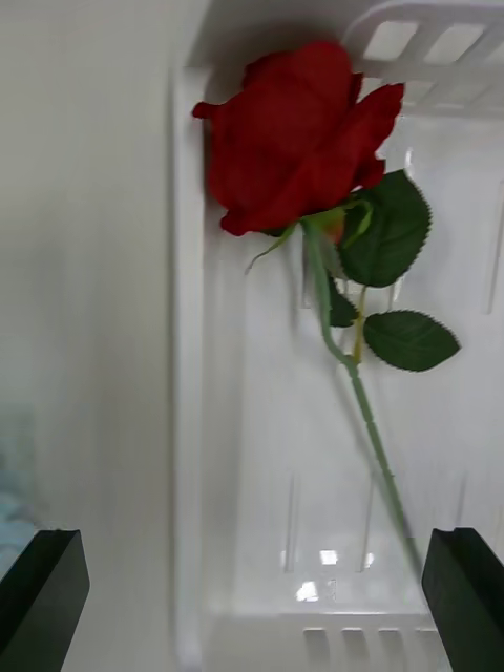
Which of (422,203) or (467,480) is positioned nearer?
(422,203)

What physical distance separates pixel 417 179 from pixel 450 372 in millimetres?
115

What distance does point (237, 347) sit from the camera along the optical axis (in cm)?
24.5

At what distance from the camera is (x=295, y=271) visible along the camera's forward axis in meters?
0.236

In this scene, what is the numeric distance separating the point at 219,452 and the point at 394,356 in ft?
0.391

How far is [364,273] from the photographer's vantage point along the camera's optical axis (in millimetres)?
203

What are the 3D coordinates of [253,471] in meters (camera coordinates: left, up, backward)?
(-0.004, -0.085, -0.262)

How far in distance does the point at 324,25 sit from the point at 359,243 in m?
0.088

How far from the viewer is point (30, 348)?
257 millimetres

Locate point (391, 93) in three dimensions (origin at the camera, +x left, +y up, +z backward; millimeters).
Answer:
(-54, 91, -152)

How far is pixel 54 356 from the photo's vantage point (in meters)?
0.258

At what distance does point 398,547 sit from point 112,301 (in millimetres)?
247

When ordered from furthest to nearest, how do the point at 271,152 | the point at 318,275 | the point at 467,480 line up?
1. the point at 467,480
2. the point at 318,275
3. the point at 271,152

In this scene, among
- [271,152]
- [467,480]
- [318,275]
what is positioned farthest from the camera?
[467,480]

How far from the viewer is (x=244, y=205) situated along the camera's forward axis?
0.593 feet

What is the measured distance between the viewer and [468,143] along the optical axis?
227 millimetres

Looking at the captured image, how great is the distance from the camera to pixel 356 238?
19.6cm

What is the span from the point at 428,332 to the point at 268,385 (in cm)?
9.5

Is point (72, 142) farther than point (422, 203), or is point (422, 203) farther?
point (72, 142)

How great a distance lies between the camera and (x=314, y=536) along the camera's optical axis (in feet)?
0.894

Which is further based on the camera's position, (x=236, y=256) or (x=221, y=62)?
(x=236, y=256)

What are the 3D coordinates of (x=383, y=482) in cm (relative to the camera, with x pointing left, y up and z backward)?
(-8.8, -9.4, -26.5)

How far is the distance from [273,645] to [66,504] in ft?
0.531
